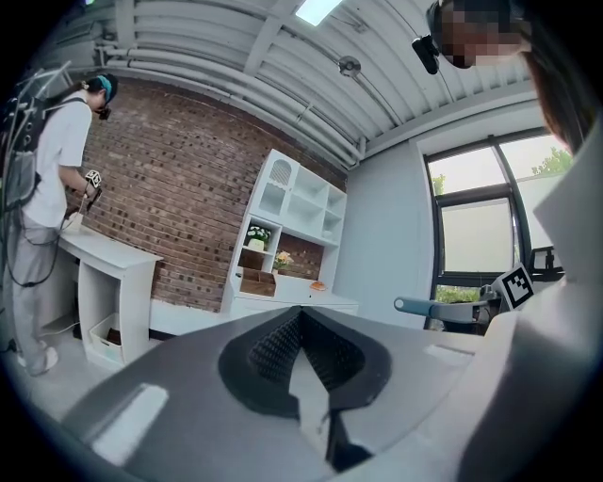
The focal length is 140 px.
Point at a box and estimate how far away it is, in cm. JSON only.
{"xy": [252, 283], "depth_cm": 71.9}
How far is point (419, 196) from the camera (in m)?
1.238
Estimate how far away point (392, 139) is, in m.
1.488
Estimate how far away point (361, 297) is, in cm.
150.4
